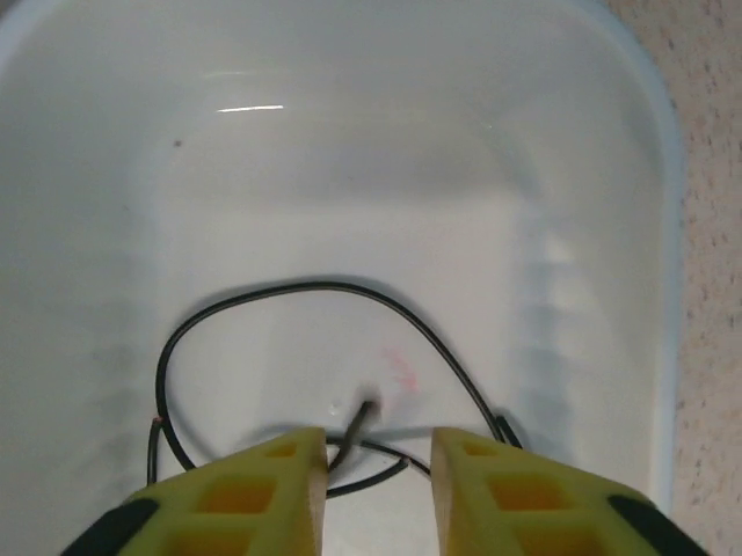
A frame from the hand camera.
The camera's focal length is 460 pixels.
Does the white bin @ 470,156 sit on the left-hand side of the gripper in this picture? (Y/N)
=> N
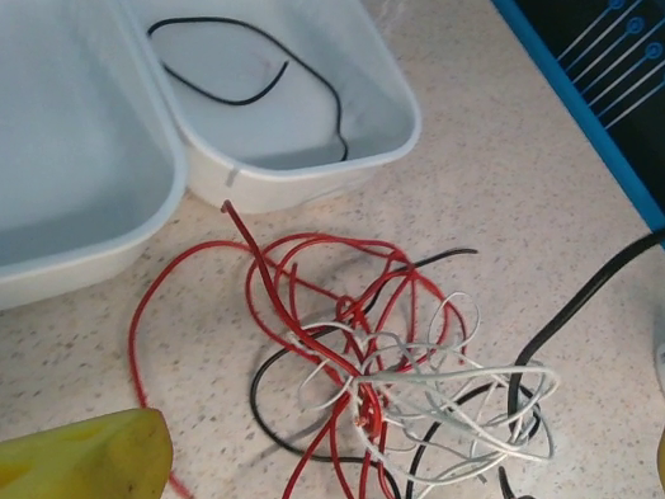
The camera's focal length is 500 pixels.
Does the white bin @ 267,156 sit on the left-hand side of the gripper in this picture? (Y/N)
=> Y
